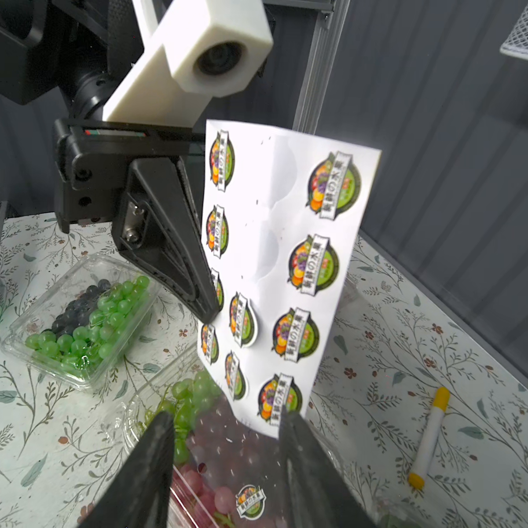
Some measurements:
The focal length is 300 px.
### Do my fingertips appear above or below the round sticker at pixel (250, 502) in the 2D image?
Above

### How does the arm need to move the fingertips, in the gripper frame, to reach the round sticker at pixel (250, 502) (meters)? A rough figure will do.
Right: 0.01 metres, down: 0.18 metres, forward: 0.07 metres

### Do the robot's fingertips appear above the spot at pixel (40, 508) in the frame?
Yes

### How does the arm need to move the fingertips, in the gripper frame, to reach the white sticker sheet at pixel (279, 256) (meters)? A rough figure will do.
Right: 0.02 metres, up: 0.04 metres, forward: 0.04 metres

